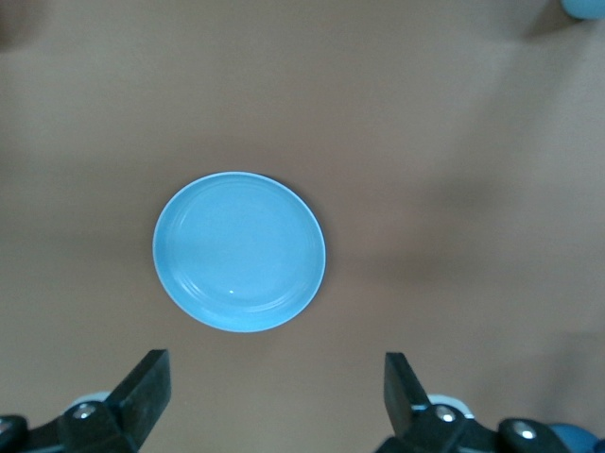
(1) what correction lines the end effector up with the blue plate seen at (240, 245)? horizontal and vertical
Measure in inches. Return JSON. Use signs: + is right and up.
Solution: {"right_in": -2.5, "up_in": 0.3}
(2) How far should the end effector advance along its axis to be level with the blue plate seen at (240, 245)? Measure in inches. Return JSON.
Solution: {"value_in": 10.8}
